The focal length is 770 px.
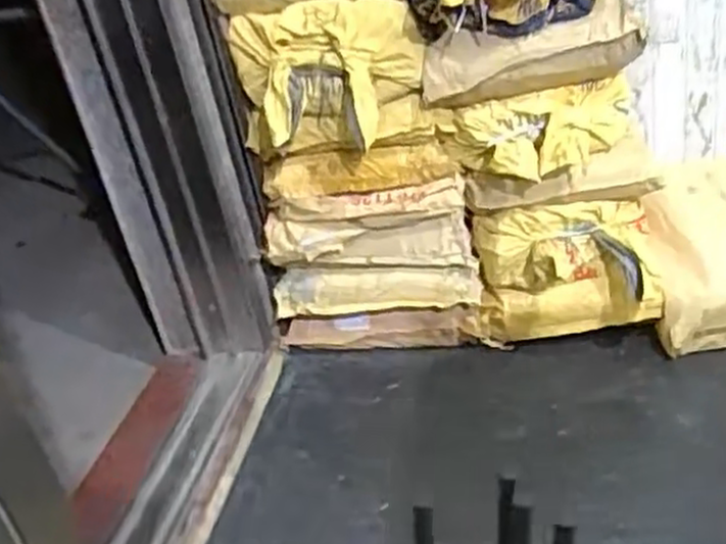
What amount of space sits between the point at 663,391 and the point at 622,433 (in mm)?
135

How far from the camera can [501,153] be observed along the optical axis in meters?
1.579

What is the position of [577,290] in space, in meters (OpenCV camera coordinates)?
(0.493, 0.043, 1.719)

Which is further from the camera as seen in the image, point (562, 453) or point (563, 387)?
point (563, 387)

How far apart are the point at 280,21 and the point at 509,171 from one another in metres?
0.552

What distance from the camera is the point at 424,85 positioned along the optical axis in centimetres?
156.0

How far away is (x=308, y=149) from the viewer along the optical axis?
1.684 metres

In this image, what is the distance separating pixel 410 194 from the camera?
1.677 m

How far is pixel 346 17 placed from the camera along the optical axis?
60.15 inches

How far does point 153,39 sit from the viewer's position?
68.02 inches

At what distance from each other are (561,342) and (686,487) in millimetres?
499

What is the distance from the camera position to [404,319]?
181.5 centimetres

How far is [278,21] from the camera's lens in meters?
1.575

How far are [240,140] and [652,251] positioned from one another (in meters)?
0.973

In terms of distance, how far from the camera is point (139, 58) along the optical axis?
1.759m

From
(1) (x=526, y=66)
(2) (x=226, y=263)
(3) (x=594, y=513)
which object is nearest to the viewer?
(3) (x=594, y=513)

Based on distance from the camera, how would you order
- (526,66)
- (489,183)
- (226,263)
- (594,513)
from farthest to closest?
(226,263), (489,183), (526,66), (594,513)

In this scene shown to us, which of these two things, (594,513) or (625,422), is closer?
(594,513)

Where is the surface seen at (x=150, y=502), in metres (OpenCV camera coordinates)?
(-0.408, 0.453, 1.589)

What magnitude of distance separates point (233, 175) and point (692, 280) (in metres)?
1.075

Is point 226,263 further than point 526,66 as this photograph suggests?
Yes

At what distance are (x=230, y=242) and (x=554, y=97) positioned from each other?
81.3 cm

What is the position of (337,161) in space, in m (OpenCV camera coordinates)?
(-0.049, -0.235, 1.671)
